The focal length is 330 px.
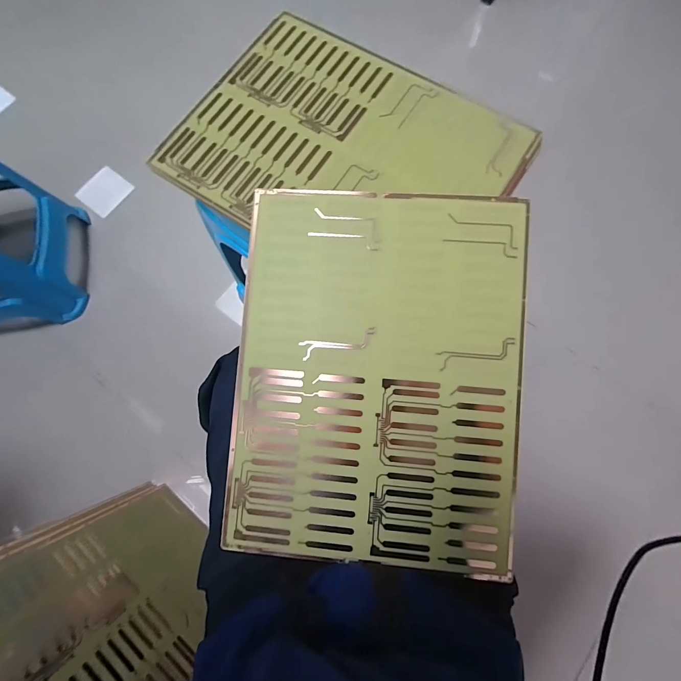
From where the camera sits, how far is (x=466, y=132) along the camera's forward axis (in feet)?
1.486

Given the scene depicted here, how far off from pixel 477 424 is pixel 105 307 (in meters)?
1.334

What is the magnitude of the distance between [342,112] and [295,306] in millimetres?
296

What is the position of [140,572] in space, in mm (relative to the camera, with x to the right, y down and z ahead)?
(-376, 435, 626)

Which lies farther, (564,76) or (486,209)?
(564,76)

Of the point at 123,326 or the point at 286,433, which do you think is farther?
the point at 123,326

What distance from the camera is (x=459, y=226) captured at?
39.3 cm

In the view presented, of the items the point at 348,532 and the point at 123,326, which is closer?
the point at 348,532

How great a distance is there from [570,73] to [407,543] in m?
1.904

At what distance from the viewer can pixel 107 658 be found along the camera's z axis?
1.475ft

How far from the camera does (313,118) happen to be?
470 mm

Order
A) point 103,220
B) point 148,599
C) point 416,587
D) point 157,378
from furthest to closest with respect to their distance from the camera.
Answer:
point 157,378
point 103,220
point 148,599
point 416,587

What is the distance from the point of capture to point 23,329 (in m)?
0.972

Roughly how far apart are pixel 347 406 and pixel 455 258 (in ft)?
0.706

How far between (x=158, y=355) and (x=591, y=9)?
222.0cm

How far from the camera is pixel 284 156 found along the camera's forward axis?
45.6 centimetres

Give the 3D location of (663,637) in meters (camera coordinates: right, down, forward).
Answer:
(0.690, 0.633, 0.711)

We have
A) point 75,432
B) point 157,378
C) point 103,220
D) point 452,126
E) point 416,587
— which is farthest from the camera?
point 157,378

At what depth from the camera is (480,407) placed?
381 millimetres

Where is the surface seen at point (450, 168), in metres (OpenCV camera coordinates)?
(0.146, -0.229, 0.443)

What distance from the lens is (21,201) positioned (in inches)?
43.04

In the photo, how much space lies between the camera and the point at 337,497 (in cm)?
38.6

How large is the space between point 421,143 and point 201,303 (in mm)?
1459
